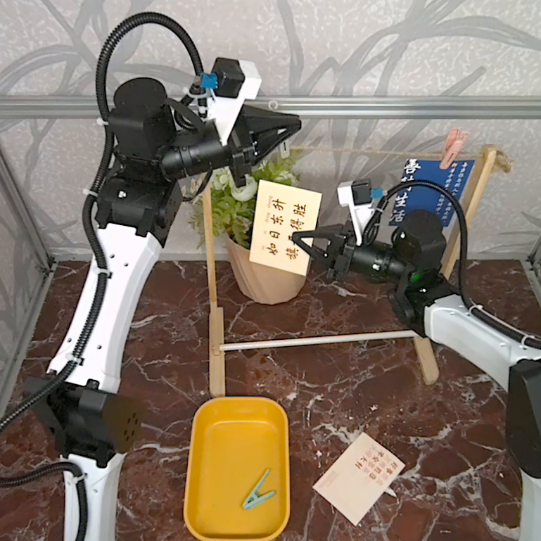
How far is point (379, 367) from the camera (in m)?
1.04
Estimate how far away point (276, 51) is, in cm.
90.8
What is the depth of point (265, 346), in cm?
107.4
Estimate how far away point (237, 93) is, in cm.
56.5
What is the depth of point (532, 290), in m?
1.18
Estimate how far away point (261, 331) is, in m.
1.10
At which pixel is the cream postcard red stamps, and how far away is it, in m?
(365, 471), 0.898 m
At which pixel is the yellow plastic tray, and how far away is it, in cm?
(231, 444), 92.1 cm
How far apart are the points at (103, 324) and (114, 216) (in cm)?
12.4
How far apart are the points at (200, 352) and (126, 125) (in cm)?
59.8
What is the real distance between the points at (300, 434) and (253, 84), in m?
0.62
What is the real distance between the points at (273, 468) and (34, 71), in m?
0.82
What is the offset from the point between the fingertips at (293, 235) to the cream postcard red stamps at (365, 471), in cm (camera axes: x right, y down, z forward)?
12.9, 39.9, 7.7
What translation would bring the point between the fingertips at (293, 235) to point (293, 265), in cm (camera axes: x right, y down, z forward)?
0.2, 4.7, 1.8
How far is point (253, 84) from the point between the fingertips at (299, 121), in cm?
11.1
